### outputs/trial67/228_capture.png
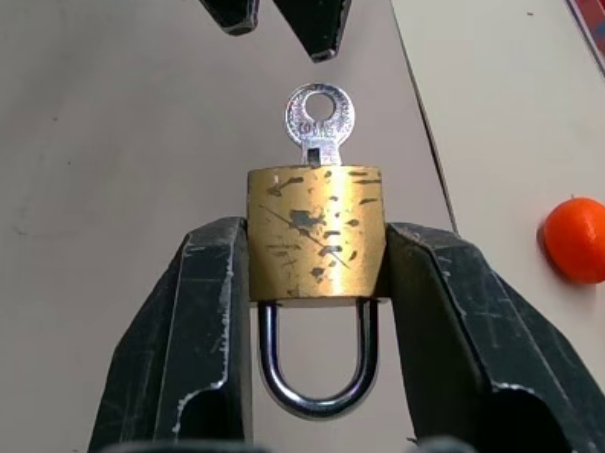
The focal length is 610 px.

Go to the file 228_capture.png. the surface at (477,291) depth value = 0.08 metres
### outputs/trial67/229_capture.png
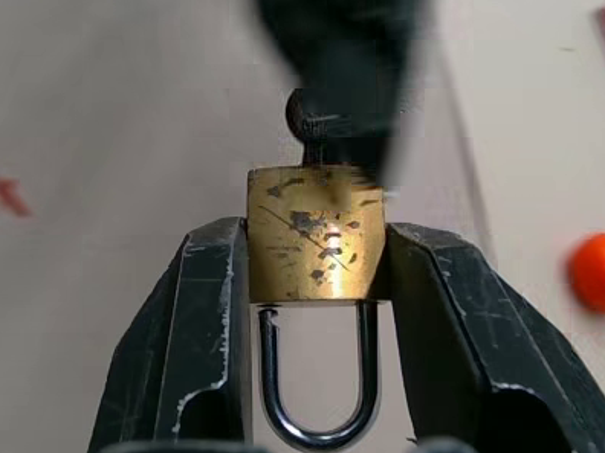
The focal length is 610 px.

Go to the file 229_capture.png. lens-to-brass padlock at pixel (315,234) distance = 0.10 metres
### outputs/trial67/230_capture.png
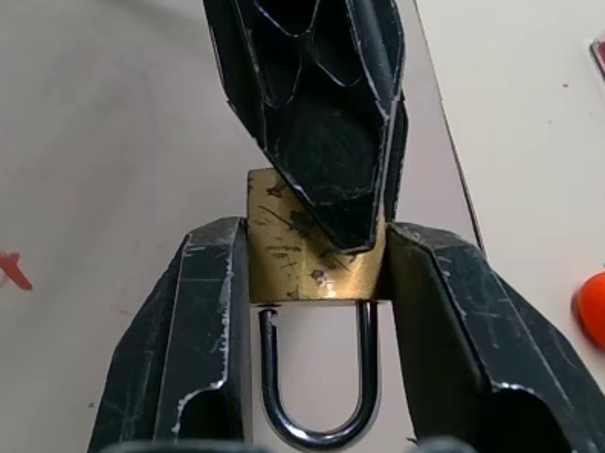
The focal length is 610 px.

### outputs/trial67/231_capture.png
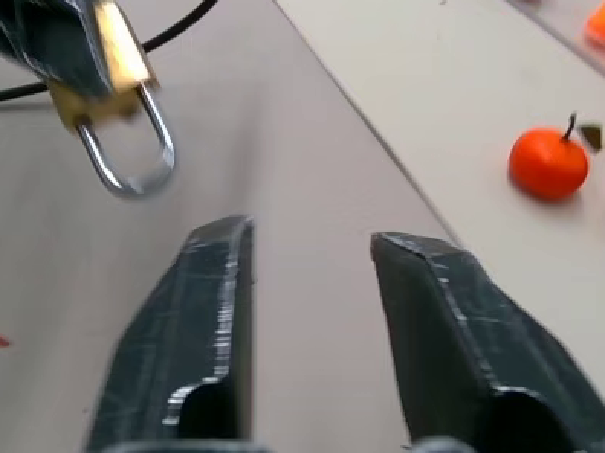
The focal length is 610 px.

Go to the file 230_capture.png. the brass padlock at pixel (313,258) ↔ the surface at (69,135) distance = 0.15 metres
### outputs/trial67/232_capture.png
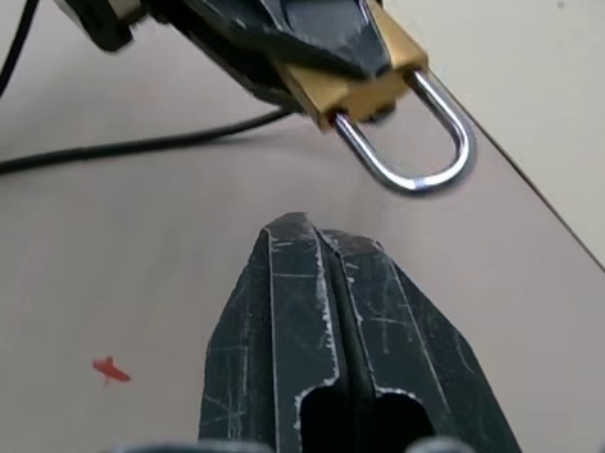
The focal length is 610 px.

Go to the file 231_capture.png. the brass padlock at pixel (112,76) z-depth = 0.12 metres
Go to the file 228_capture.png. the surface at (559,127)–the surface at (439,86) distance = 0.10 metres
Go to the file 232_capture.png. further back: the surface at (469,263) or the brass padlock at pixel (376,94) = The surface at (469,263)
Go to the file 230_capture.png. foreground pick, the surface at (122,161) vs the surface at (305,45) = The surface at (305,45)
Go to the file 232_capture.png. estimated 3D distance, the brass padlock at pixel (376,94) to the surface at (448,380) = 0.06 metres
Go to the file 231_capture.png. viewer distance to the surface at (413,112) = 0.37 metres
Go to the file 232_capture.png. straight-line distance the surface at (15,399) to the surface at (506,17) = 0.37 metres
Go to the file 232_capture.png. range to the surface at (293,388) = 0.06 metres
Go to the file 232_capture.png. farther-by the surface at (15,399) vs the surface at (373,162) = 0.10 metres
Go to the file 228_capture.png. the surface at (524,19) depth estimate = 0.40 metres
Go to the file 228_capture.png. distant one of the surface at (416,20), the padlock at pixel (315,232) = The surface at (416,20)
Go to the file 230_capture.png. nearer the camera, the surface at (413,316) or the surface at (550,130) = The surface at (413,316)
